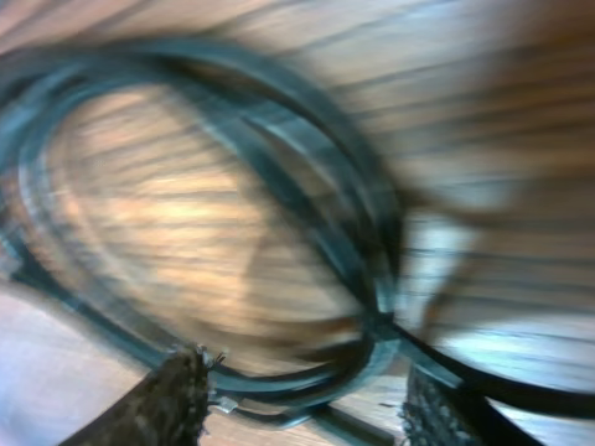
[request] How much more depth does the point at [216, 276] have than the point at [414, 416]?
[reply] ~3.3 cm.
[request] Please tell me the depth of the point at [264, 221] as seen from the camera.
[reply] ~9.9 cm.
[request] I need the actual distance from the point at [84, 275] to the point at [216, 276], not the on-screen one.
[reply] ~6.7 cm.
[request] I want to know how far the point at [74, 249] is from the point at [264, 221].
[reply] ~8.6 cm.
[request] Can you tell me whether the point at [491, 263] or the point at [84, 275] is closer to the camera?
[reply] The point at [491, 263].
